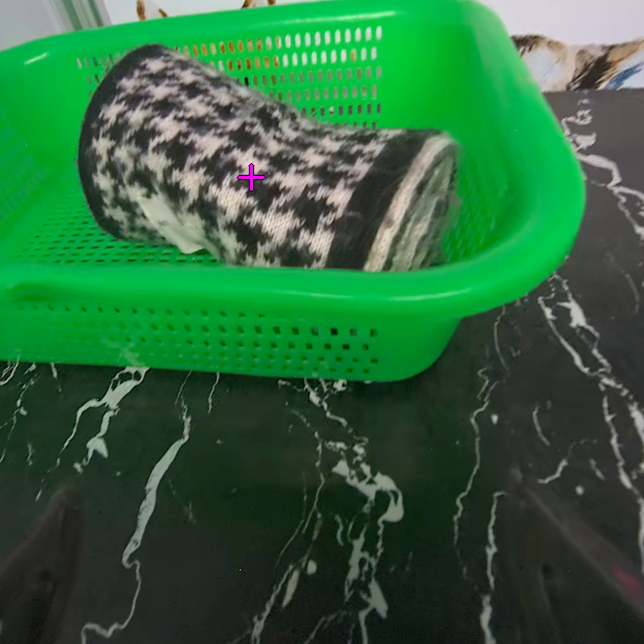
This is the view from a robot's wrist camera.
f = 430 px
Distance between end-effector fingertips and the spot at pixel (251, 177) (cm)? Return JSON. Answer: {"answer_cm": 12.9}
